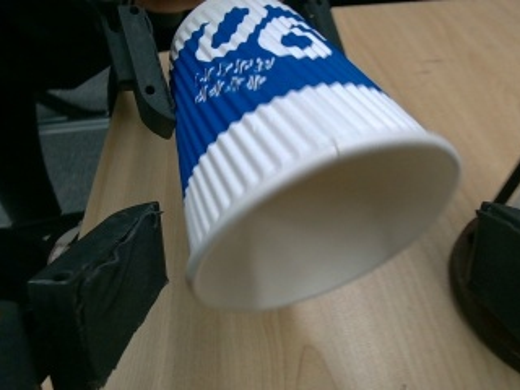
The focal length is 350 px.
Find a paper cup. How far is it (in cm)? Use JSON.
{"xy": [285, 116], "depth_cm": 7.9}
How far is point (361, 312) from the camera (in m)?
0.190
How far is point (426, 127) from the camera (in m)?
0.293
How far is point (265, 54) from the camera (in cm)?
9.4
